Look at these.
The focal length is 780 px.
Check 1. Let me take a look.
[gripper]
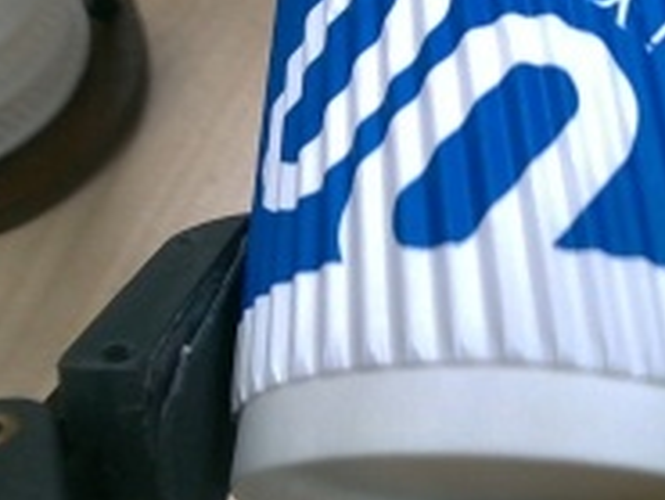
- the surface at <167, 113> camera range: 21.8cm
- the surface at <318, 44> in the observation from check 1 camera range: 7.1cm
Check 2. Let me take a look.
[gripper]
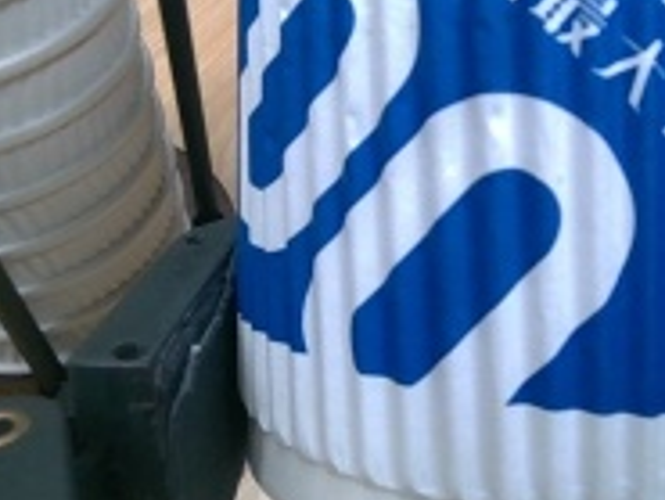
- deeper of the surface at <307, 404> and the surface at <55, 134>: The surface at <55, 134>
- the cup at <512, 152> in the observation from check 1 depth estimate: 5.8cm
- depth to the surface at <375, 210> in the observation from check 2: 6.1cm
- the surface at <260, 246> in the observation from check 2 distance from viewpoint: 7.0cm
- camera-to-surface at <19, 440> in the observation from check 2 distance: 6.7cm
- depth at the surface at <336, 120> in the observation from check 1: 6.7cm
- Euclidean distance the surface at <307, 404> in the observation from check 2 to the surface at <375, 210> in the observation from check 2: 1.9cm
